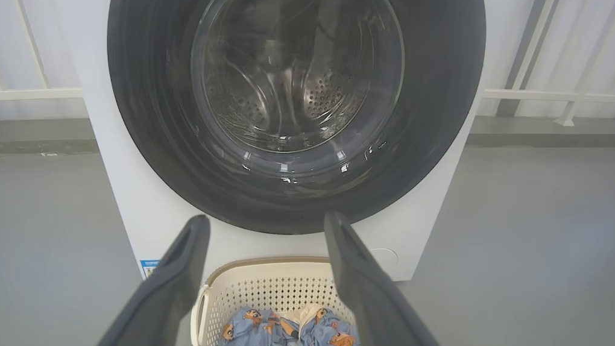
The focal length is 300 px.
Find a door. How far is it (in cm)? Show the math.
Position in the image: (149, 110)
Edges: (114, 96), (473, 96)
Apparent span = 473 - 114 = 359 px
True span: about 47.3 cm
Distance = focal length * true span / apparent span = 300 * 47.3 / 359 = 39.5 cm
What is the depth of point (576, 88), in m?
1.290
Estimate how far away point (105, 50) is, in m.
0.381
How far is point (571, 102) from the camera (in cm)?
133.2
